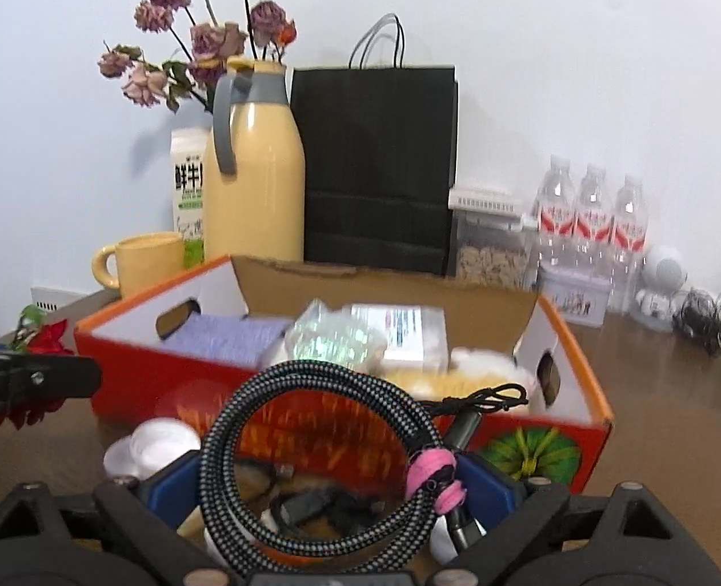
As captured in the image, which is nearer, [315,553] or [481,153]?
[315,553]

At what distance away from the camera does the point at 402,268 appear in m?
0.613

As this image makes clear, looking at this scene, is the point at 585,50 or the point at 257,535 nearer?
the point at 257,535

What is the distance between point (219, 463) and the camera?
0.120m

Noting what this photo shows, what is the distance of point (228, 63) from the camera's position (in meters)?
0.449

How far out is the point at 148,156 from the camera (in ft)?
2.691

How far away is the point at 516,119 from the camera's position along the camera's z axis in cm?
61.4

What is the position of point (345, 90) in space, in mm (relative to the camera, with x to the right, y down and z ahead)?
(-18, -304, 584)

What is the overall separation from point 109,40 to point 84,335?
0.943m

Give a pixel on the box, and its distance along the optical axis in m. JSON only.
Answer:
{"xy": [532, 441], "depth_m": 0.182}

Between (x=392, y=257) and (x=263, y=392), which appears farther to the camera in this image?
(x=392, y=257)

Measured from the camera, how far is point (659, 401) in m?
0.340

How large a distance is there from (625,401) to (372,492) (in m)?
0.279

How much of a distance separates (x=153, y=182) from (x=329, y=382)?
865 mm

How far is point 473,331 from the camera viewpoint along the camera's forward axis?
0.407 metres

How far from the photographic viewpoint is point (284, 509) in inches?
7.11

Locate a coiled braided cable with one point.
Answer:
(327, 463)

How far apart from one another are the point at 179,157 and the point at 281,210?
8.71 inches

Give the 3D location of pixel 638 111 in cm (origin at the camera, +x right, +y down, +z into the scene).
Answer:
(45.5, -31.5, 54.2)
